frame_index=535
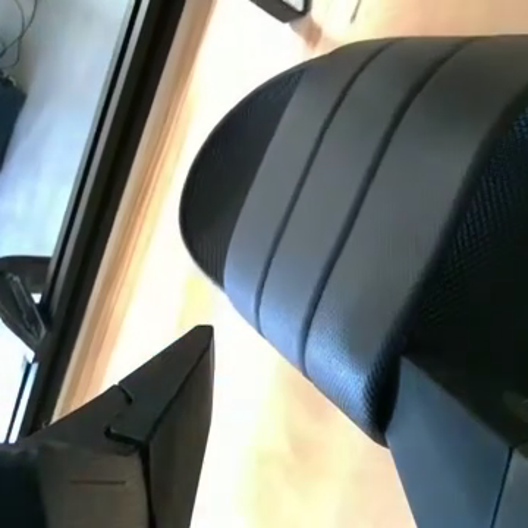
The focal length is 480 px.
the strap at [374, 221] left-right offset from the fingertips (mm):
right by 14
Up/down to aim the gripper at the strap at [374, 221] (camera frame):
up
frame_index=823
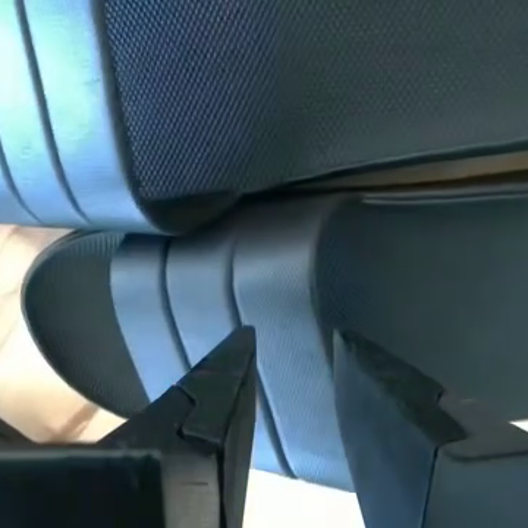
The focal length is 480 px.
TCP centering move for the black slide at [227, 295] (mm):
left by 19, up by 2
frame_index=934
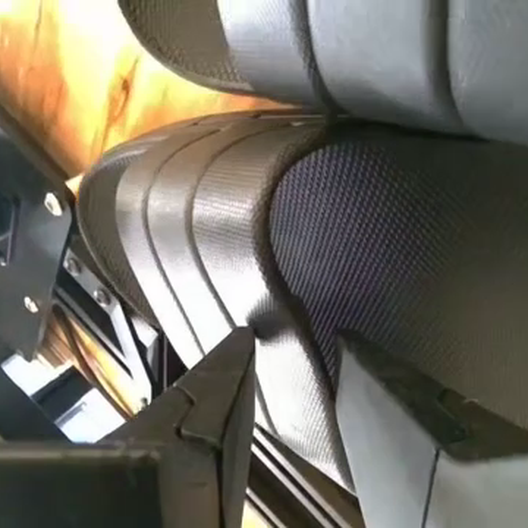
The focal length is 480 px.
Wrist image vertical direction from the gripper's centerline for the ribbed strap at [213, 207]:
up
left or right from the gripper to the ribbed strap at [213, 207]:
left
